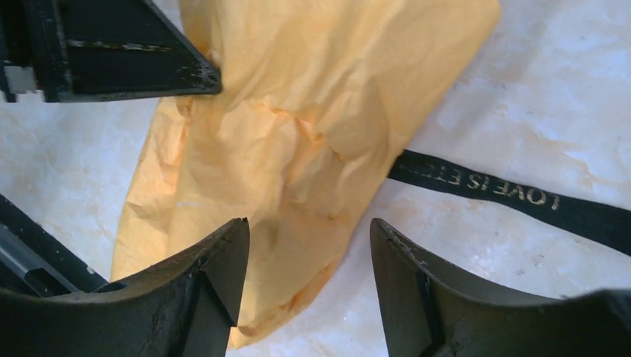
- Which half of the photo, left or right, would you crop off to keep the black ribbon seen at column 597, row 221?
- Left.
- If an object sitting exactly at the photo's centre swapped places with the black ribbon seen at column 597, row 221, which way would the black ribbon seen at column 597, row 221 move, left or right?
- Left.
